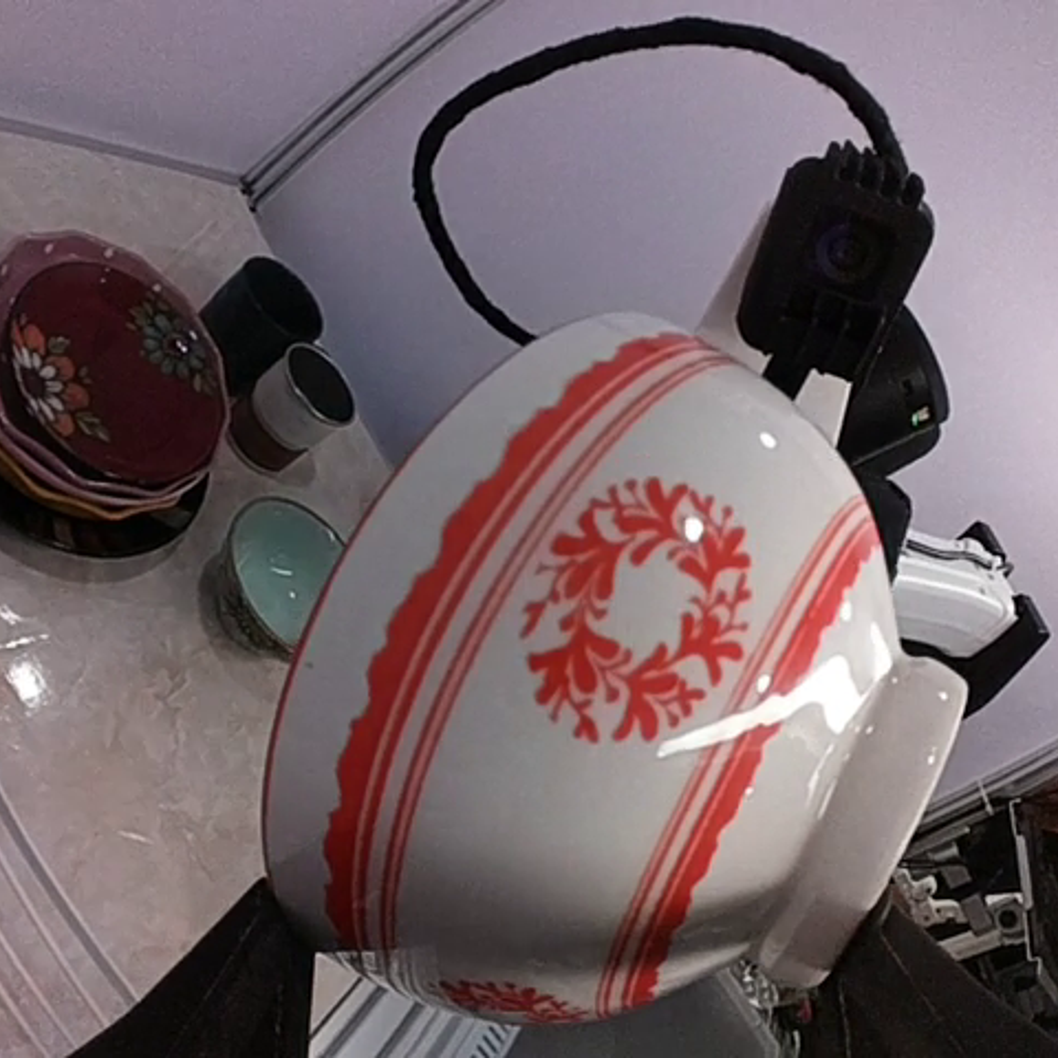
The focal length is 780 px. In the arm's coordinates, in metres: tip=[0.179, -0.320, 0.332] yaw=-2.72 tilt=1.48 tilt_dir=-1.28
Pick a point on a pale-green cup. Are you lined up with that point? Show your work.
Pale-green cup: pixel (276, 569)
Spot straight below the gripper: (556, 915)
Error right in the picture ≈ 0.064 m, after correcting for the viewing angle (in raw pixels, the point is left of the landing spot)
Error up in the picture ≈ 0.352 m
Picture right, in the arm's axes = (cos(yaw), sin(yaw)) = (cos(-2.72), sin(-2.72)) = (-0.912, -0.409)
Picture up, in the arm's axes = (-sin(yaw), cos(yaw)) = (0.409, -0.912)
Move = error right × picture right + error up × picture up = 0.064 × (-0.912, -0.409) + 0.352 × (0.409, -0.912) = (0.086, -0.347) m
Target = tip + move = (0.179, -0.320) + (0.086, -0.347) = (0.265, -0.667) m
Length of the move = √(0.086² + (-0.347)²) = 0.357 m
Lined up (within 0.02 m)? 0.357 ≥ 0.02, so no
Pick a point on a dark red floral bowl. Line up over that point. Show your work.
Dark red floral bowl: pixel (71, 373)
Spot straight below the gripper: (556, 915)
Error right in the picture ≈ -0.124 m
Error up in the picture ≈ 0.327 m
Picture right, in the arm's axes = (cos(yaw), sin(yaw)) = (cos(-2.72), sin(-2.72)) = (-0.912, -0.409)
Picture up, in the arm's axes = (-sin(yaw), cos(yaw)) = (0.409, -0.912)
Move = error right × picture right + error up × picture up = -0.124 × (-0.912, -0.409) + 0.327 × (0.409, -0.912) = (0.247, -0.248) m
Target = tip + move = (0.179, -0.320) + (0.247, -0.248) = (0.426, -0.568) m
Length of the move = √(0.247² + (-0.248)²) = 0.350 m
Already lined up (within 0.02 m)? 0.350 ≥ 0.02, so no
